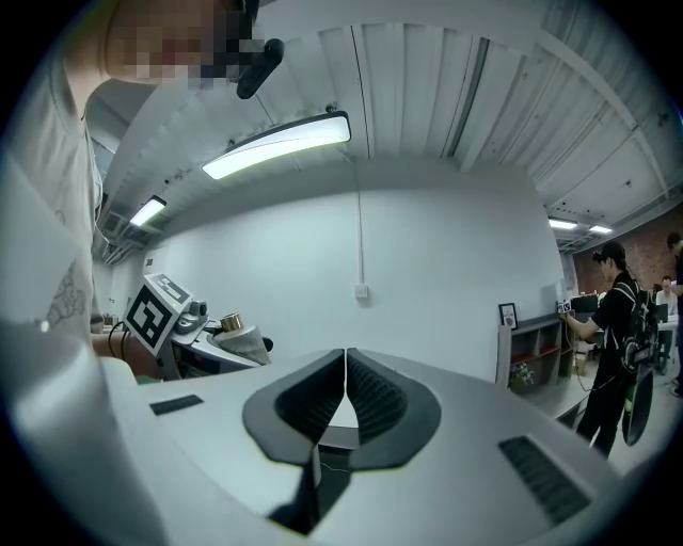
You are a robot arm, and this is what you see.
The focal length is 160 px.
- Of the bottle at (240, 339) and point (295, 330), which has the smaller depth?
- The bottle at (240, 339).
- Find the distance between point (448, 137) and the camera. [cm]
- 101.4 centimeters.
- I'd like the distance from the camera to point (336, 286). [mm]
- Maybe 1165 millimeters.
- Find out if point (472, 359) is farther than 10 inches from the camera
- yes
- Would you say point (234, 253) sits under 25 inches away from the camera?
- no
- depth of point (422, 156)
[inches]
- I'd estimate 49.4 inches.
